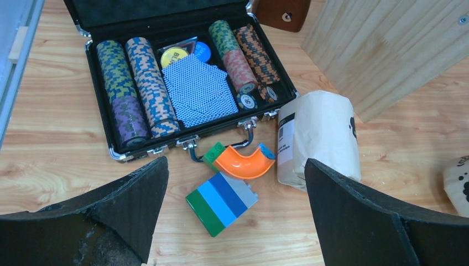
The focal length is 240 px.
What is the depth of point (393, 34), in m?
0.329
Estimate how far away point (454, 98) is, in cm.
50.6
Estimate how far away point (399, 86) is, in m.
0.357
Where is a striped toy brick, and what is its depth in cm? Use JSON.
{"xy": [221, 202], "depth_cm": 31.9}
